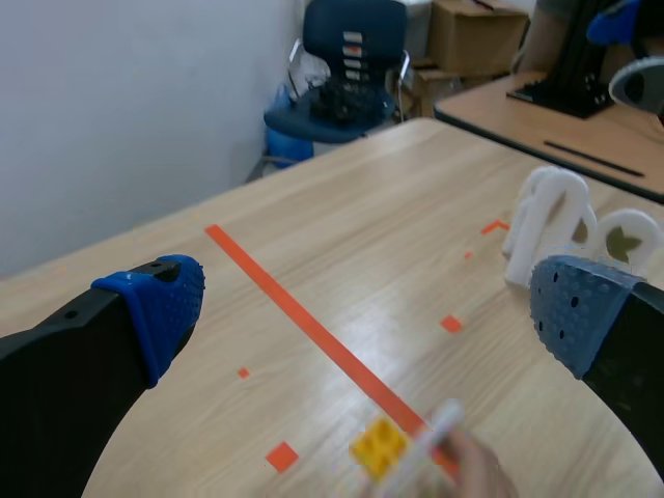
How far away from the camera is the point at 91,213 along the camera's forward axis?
0.97 m

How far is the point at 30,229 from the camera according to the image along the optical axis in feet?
2.67

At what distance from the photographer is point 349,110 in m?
1.63

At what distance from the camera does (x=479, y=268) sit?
1.638ft

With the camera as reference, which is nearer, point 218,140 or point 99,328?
point 99,328

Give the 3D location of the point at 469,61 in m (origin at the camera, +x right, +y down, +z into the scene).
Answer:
(0.783, -1.147, 2.373)

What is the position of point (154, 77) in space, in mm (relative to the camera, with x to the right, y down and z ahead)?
(-507, -503, 1129)

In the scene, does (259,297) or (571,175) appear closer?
(571,175)

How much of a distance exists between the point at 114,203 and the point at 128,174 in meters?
0.09

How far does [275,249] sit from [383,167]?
0.880 ft

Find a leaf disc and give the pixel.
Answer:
[623,242]

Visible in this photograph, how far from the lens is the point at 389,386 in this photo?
37.6 cm

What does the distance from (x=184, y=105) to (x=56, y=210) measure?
588 mm

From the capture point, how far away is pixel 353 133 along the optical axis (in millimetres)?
1562

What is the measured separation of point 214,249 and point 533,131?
0.68m

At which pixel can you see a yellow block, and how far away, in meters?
[379,447], 0.332 meters

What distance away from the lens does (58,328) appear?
70 mm

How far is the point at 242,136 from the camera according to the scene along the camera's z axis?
70.68 inches

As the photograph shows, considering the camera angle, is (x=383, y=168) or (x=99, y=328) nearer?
(x=99, y=328)
